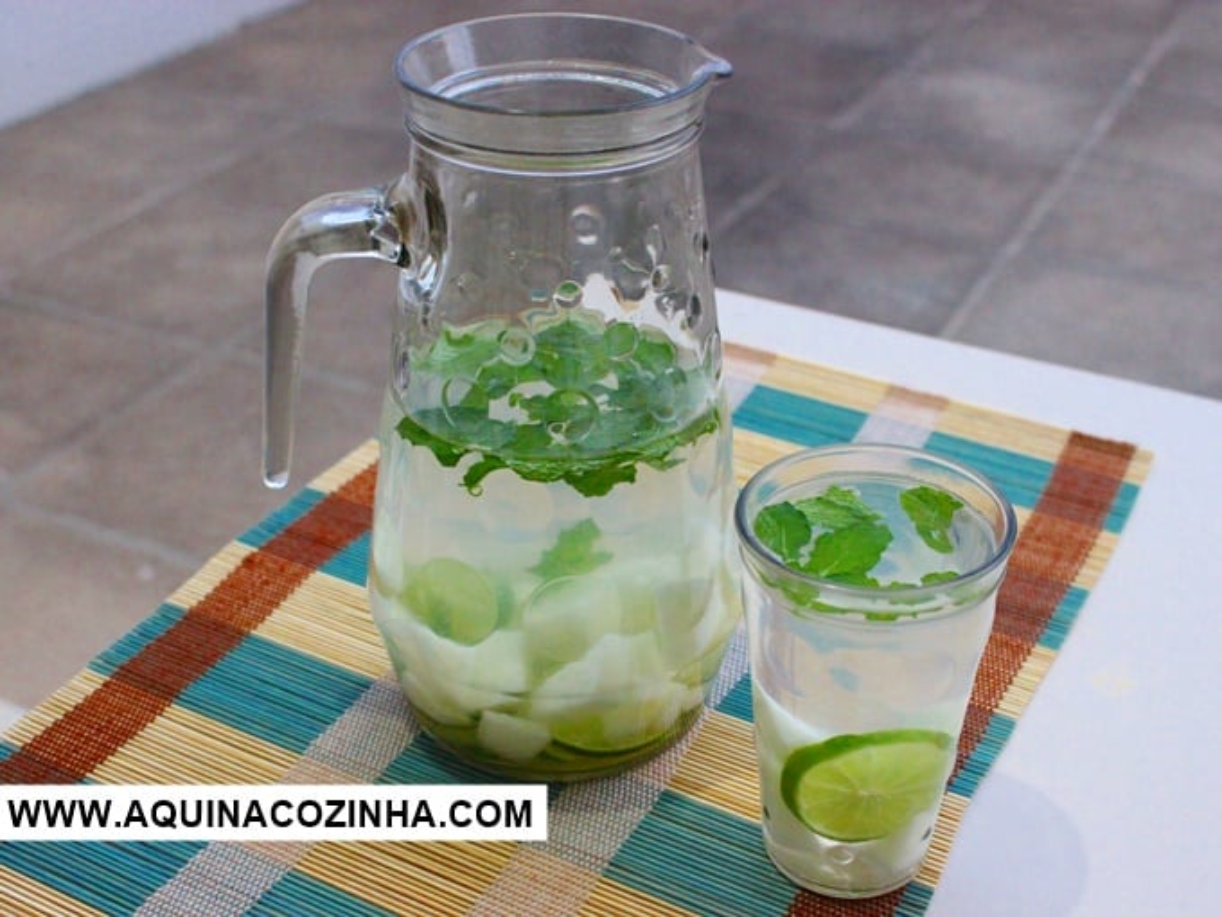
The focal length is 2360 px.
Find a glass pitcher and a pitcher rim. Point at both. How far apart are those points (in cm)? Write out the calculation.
Glass pitcher: pixel (540, 392), depth ≈ 72.7 cm
Pitcher rim: pixel (635, 105), depth ≈ 68.7 cm
Offset in the image plane ≈ 8.7 cm
Depth offset = 72.7 - 68.7 = 4.0 cm
Straight-line distance = √(offset in the image plane² + depth offset²) = √(8.7² + 4.0²) = 9.6 cm
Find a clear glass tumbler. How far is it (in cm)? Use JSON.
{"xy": [865, 649], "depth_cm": 69.2}
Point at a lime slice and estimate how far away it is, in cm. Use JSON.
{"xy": [865, 781], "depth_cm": 70.6}
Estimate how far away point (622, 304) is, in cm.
72.9
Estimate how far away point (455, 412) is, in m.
0.731
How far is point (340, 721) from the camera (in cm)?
80.4
